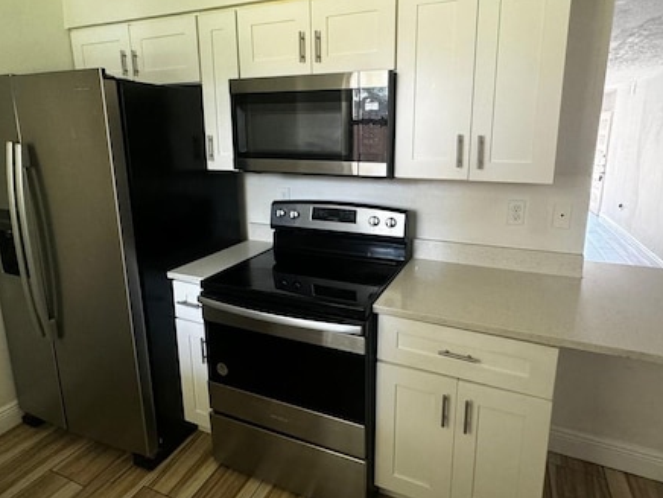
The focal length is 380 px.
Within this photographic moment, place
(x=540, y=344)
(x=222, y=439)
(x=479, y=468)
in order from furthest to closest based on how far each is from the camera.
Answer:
(x=222, y=439) → (x=479, y=468) → (x=540, y=344)

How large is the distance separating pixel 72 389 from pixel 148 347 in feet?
1.74

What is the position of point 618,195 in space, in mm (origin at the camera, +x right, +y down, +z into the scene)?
(4832, -926, 6126)

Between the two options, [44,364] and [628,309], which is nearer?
[628,309]

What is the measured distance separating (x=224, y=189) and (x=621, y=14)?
119 inches

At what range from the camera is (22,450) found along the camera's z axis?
83.3 inches

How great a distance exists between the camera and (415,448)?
1.53 meters

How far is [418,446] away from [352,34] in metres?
1.64

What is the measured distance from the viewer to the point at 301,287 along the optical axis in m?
1.60

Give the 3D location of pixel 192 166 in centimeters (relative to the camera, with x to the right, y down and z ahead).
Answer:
(-67, -41, 186)

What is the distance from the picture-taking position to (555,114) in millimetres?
1289

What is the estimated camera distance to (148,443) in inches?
74.4

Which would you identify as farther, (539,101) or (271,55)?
(271,55)

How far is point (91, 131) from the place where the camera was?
4.90 ft

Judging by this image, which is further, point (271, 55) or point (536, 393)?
point (271, 55)

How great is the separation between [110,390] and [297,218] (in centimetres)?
116

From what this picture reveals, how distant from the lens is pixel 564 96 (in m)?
1.53

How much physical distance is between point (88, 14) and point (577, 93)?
251cm

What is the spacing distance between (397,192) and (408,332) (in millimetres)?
766

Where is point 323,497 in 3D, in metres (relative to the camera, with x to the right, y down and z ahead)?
(-0.03, 1.00, 1.69)

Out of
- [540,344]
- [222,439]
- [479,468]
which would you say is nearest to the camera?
[540,344]

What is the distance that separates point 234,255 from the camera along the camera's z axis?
81.8 inches

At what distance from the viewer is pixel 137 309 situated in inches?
67.2
